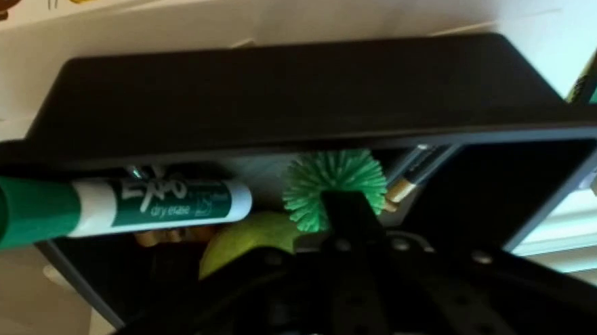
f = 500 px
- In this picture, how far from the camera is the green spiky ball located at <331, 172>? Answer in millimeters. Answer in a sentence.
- In camera coordinates, the green spiky ball located at <331, 172> has a depth of 170 mm.
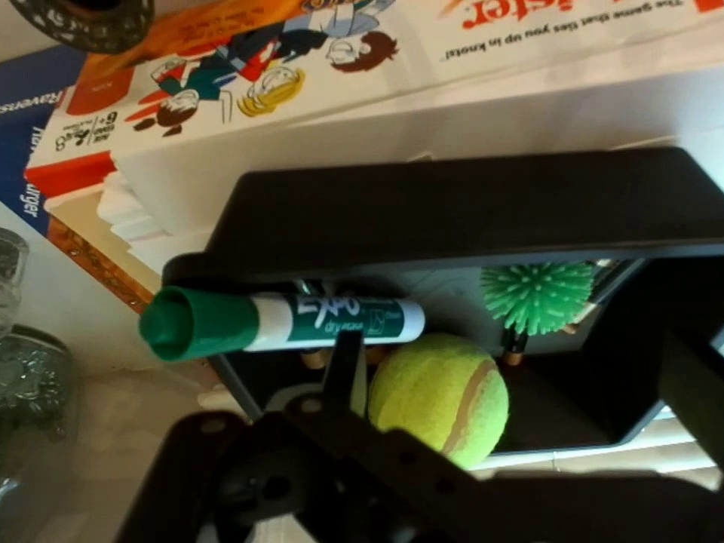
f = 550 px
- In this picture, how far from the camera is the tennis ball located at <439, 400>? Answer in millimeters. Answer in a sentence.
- In camera coordinates, the tennis ball located at <439, 400> has a depth of 219 mm.
